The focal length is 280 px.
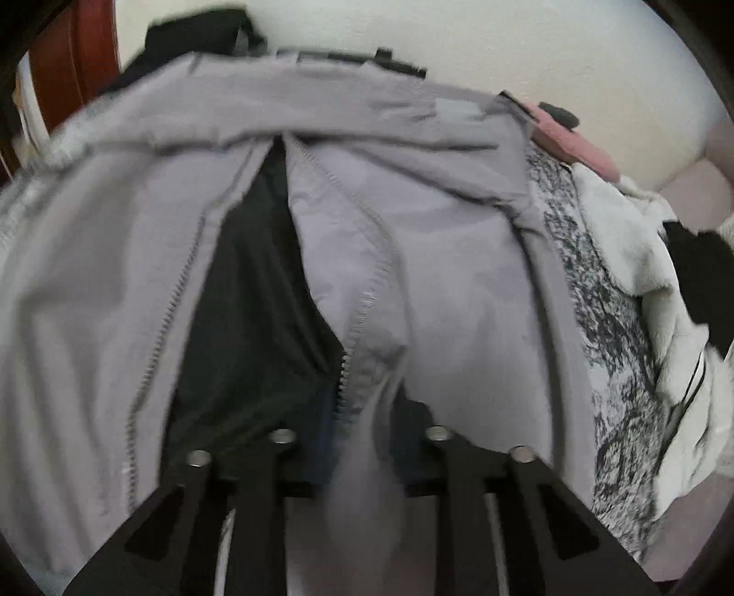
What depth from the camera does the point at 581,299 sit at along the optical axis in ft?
0.578

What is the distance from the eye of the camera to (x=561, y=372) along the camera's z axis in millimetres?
128

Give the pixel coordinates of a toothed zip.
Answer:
(343, 373)

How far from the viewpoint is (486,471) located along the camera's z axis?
0.061 m

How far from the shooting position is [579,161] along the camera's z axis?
1.039 ft

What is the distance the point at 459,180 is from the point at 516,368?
0.415ft

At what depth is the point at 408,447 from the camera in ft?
0.252

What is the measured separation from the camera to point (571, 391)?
0.120 metres

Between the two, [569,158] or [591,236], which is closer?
[591,236]

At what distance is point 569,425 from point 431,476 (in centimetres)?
10.7

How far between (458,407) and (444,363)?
0.021 metres

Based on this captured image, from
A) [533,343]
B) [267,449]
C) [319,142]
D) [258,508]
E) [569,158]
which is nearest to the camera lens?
[258,508]

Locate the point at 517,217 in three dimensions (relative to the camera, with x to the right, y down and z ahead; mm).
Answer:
(112, -66, 173)

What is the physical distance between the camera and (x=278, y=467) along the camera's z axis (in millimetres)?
66

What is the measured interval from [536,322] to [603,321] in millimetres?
104

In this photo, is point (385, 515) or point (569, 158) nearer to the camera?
point (385, 515)

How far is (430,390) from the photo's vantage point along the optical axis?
0.116m

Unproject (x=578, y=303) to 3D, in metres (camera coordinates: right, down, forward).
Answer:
(0.169, -0.006, 0.173)
